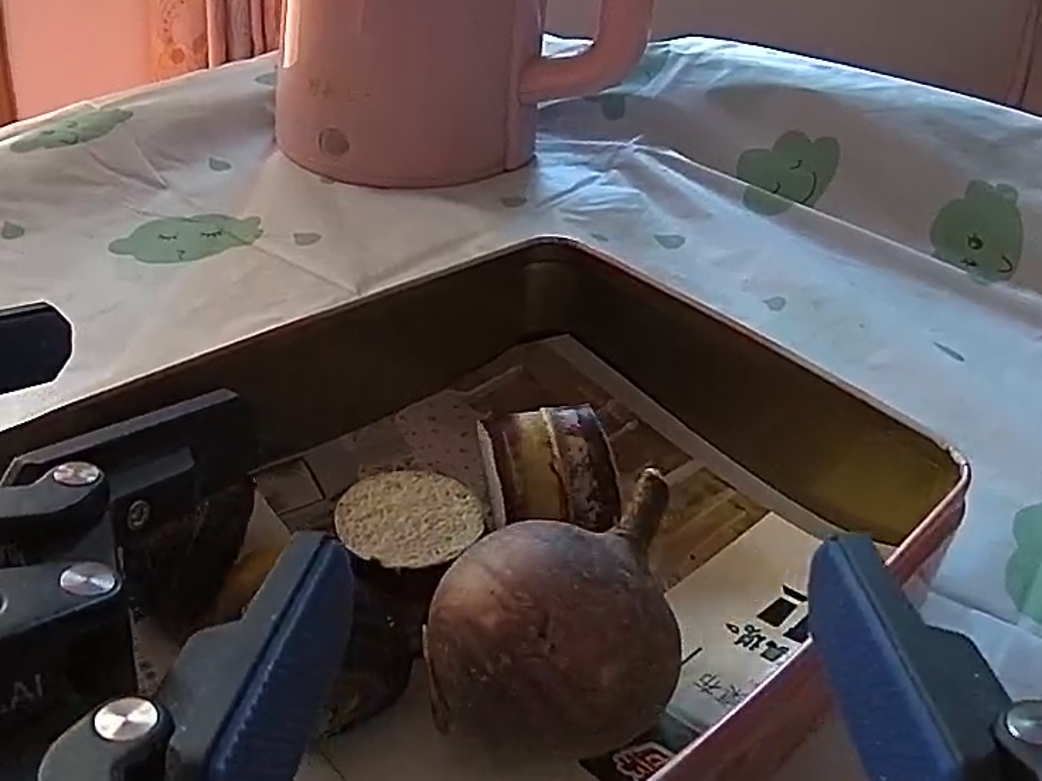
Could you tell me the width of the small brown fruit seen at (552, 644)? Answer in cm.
4.5 cm
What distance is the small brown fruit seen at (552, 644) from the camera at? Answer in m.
0.139 m
